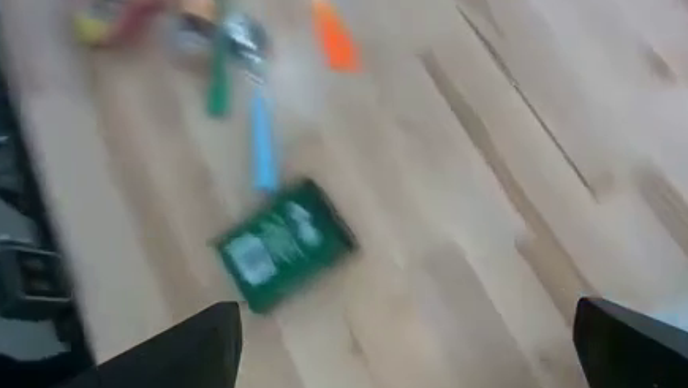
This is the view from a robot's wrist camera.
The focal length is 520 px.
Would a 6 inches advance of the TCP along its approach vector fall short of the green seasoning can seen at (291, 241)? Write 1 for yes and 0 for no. 1
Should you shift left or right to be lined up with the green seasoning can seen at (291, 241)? left
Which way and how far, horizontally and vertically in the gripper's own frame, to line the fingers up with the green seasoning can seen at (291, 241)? 2.5 inches left; 2.4 inches down
